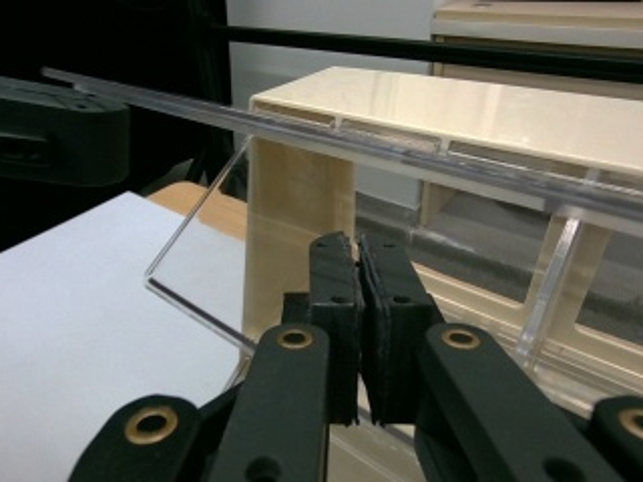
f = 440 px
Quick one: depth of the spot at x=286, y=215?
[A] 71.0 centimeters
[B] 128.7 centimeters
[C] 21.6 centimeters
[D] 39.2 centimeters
C
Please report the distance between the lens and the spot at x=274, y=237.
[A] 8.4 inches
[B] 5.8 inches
A
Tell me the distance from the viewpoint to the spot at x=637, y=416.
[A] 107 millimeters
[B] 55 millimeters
B
